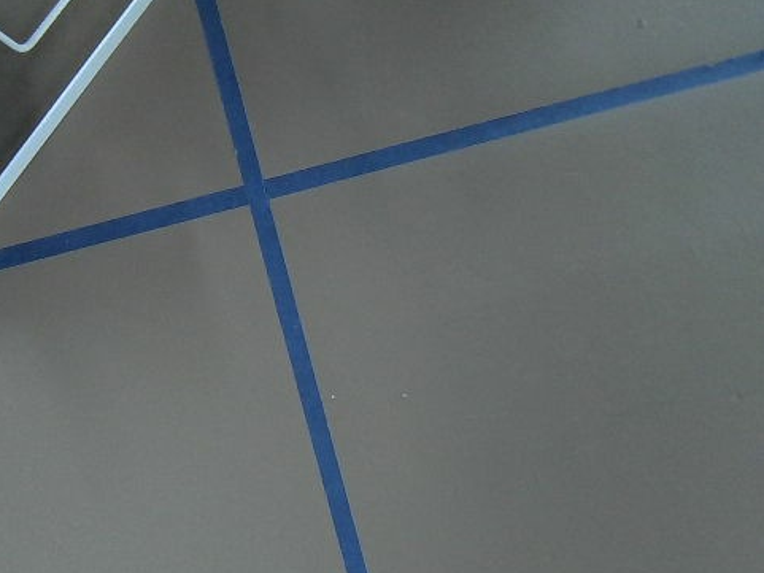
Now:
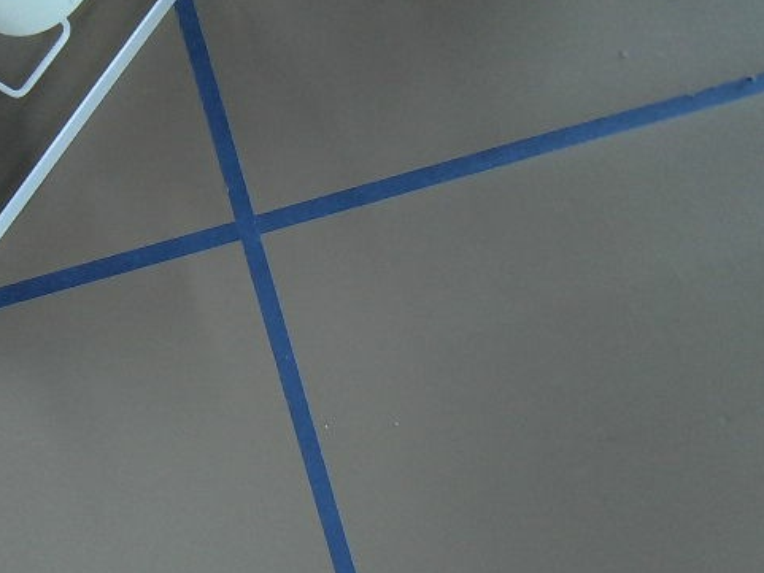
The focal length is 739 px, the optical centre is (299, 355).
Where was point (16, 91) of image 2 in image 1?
[21, 45]
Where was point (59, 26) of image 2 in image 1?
out of view
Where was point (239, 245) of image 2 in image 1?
[247, 210]
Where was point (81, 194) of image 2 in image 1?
[86, 154]
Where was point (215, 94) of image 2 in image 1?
[225, 54]
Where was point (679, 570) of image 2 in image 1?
[685, 548]
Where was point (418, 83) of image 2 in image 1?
[433, 47]
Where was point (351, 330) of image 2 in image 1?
[360, 299]
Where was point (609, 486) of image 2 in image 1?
[617, 462]
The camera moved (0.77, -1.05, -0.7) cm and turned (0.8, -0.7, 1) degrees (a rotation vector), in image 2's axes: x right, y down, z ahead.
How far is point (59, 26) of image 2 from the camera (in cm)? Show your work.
Same point in image 1: out of view, so can't triangulate
Estimated depth ≈ 36.9 cm
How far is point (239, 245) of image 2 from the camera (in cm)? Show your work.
Same point in image 1: (247, 210)
Lens distortion: small
Corrected for the turn = (247, 210) rotated by (-0.8, 0.7, -1) degrees = (254, 222)
Shift in y = 222 − 245 = -23 px
Pixels from centre = 222 − 355 = -133 px
Depth = (focal length × move down − pixels from centre × move ahead) / shift = (739 × (-1.05) − (-133) × (-0.7)) / (-23) = (-775.95 − 93.1) / (-23) = -869.05 / (-23) = 37.8 cm
